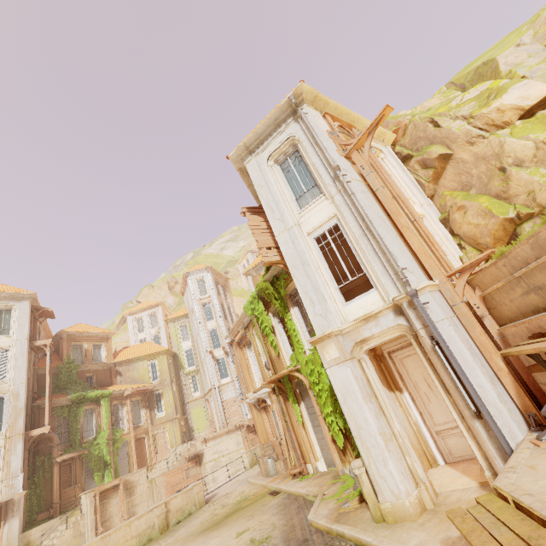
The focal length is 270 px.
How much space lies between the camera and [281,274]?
43.8 feet

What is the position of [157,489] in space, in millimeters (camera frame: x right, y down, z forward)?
(-10182, 19050, 24047)

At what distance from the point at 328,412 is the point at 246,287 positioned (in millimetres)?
57613

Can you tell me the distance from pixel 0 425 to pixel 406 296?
30114 millimetres

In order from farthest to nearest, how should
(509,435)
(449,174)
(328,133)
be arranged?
(449,174)
(328,133)
(509,435)

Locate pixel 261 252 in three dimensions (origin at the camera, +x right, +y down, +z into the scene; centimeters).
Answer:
(-50, -92, 1196)

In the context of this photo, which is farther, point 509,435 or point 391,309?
point 391,309

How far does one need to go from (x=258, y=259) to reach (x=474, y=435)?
17019mm

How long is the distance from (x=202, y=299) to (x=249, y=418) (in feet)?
53.4

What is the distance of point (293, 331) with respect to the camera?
13125mm

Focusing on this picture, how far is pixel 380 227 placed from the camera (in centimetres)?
780

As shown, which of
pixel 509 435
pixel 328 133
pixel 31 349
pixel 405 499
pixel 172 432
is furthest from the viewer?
pixel 172 432

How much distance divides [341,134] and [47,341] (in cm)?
3028

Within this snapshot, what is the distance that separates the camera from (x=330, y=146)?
926 centimetres

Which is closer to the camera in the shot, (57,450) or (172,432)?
(57,450)

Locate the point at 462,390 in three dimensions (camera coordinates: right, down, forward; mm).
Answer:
(4044, 2499, 5816)

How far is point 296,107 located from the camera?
1038 cm

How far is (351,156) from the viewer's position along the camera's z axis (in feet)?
30.5

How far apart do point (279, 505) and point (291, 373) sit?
4931 millimetres

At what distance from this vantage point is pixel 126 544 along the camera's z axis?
11844 millimetres

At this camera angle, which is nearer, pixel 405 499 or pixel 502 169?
pixel 405 499

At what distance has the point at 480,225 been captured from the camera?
9516mm

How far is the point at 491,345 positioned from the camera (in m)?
6.16
